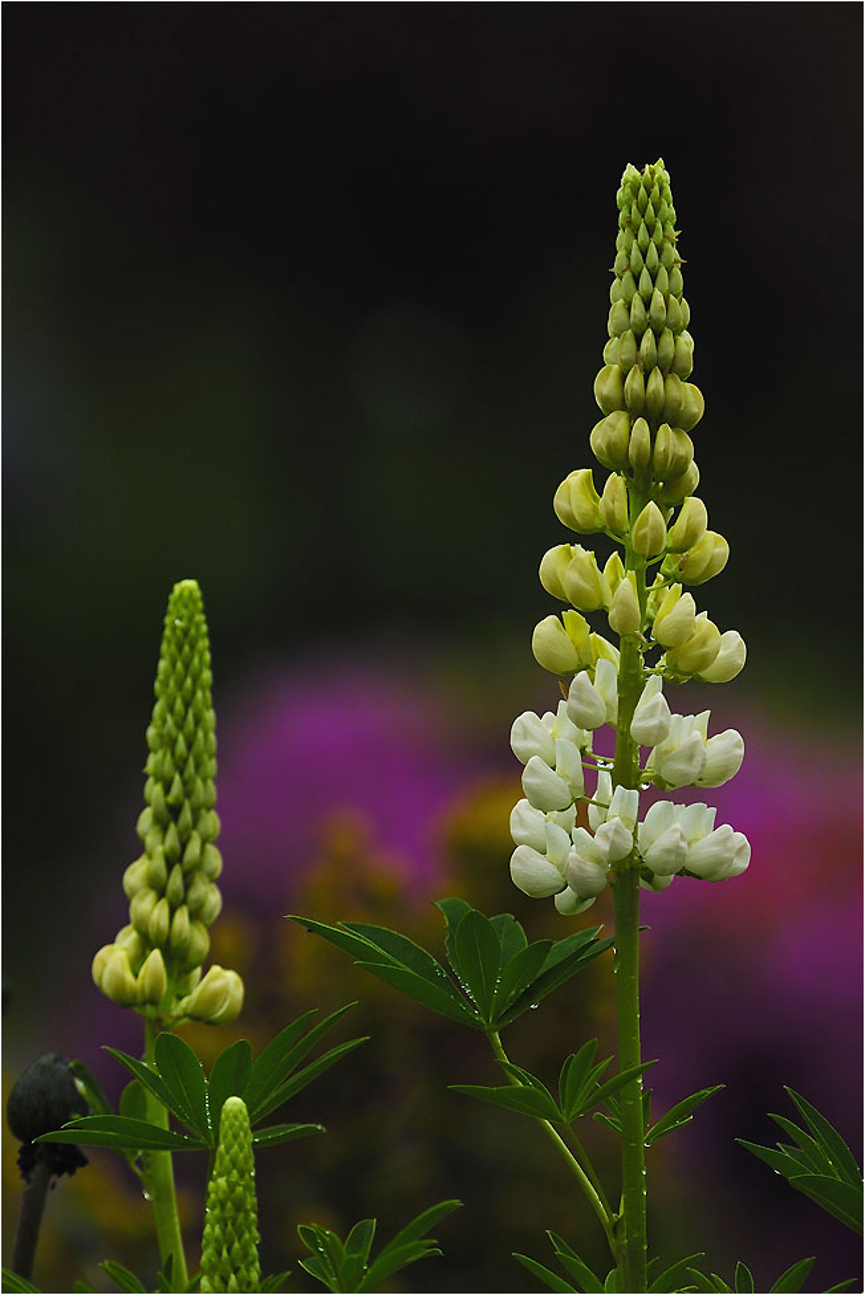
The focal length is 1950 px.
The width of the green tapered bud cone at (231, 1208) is 0.5 inches.
